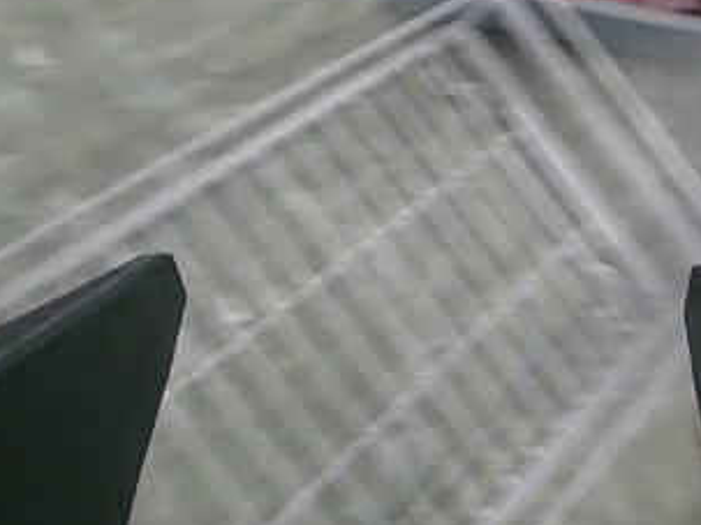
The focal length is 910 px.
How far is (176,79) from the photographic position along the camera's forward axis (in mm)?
592

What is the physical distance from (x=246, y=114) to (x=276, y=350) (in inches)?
6.22

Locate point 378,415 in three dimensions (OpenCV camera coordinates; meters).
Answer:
(0.019, 0.093, 0.573)

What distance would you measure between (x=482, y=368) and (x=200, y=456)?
0.20 meters

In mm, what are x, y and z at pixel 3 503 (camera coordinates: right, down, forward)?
(-36, 25, 102)

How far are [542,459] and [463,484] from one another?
0.06m

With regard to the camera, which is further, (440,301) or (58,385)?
(440,301)

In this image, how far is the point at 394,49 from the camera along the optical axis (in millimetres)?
670

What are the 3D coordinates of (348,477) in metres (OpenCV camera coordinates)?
(0.001, 0.126, 0.552)

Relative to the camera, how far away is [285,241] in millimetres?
585

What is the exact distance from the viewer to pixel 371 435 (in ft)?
1.86

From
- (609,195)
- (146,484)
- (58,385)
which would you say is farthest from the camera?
(609,195)

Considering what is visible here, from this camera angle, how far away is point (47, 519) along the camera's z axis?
0.368ft

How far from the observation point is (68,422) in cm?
11.6

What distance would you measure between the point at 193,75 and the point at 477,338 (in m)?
0.26

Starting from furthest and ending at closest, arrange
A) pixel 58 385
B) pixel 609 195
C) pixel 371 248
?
pixel 609 195 > pixel 371 248 > pixel 58 385

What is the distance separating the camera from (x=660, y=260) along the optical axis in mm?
712

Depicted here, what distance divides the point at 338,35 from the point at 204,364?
260 millimetres

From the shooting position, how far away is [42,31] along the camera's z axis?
56.7 cm

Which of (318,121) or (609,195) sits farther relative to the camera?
(609,195)

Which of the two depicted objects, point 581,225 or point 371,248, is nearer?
point 371,248

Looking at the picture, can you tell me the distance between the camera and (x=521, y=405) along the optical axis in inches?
24.19

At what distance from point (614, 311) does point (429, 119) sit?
201 millimetres
